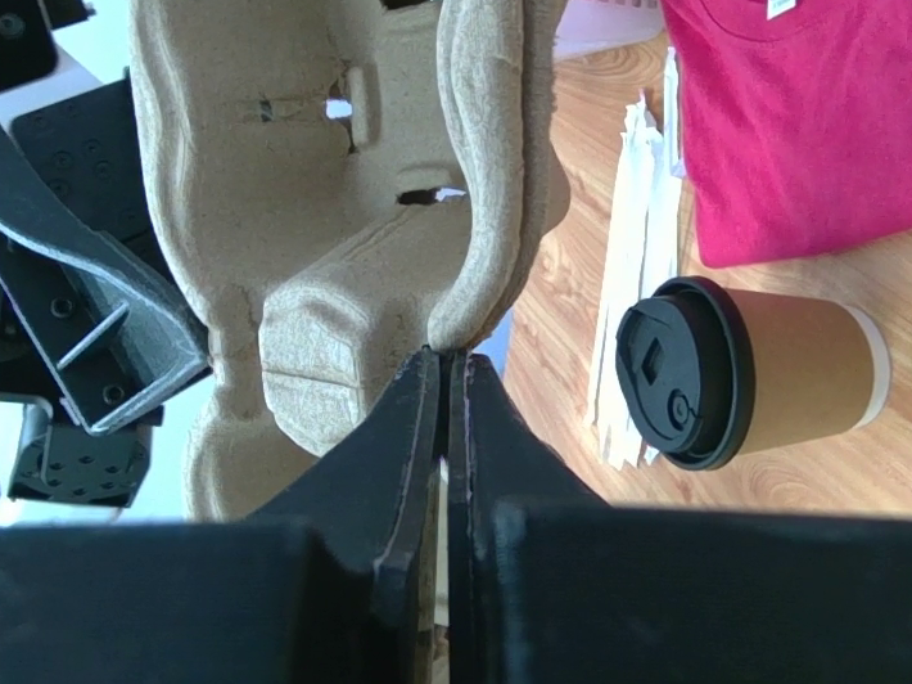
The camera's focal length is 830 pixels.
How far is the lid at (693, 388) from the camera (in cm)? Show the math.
True size ~ 8.1 cm
Edges: (658, 289), (721, 464)
Apparent size = sqrt((721 - 658)**2 + (464 - 289)**2) = 186 px
Depth = focal length * true size / apparent size = 830 * 8.1 / 186 = 36.1 cm
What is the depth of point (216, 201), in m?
0.177
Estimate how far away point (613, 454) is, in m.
0.635
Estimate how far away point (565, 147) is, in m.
0.744
